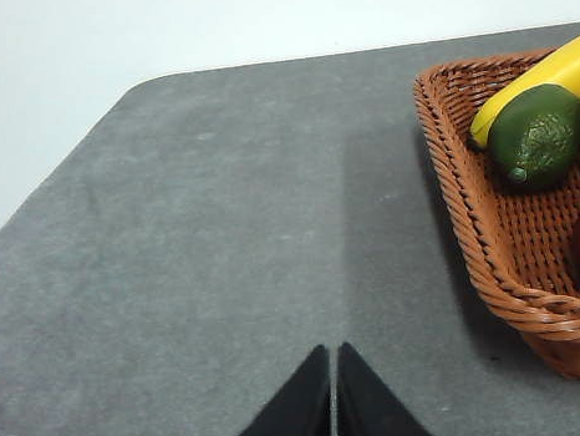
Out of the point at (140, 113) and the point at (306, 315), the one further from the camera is the point at (140, 113).
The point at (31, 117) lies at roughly 0.775 meters from the camera.
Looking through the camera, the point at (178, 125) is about 0.586 meters away.
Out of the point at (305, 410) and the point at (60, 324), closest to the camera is the point at (305, 410).
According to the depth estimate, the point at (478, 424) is 0.232 meters from the camera.
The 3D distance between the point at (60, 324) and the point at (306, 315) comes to 0.144 meters.
